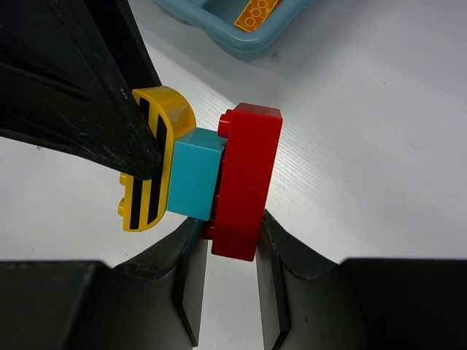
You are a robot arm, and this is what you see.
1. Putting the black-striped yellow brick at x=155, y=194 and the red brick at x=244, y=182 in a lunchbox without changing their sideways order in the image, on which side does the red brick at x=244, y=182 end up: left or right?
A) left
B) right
B) right
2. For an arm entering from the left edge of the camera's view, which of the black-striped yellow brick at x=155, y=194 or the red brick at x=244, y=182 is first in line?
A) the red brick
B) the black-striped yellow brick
B) the black-striped yellow brick
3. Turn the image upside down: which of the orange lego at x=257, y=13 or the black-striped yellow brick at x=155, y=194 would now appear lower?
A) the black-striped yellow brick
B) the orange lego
B) the orange lego
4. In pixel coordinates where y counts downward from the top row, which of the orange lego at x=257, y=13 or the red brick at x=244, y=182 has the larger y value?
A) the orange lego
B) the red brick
B) the red brick
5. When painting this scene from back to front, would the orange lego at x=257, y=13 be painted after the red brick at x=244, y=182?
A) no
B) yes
A) no
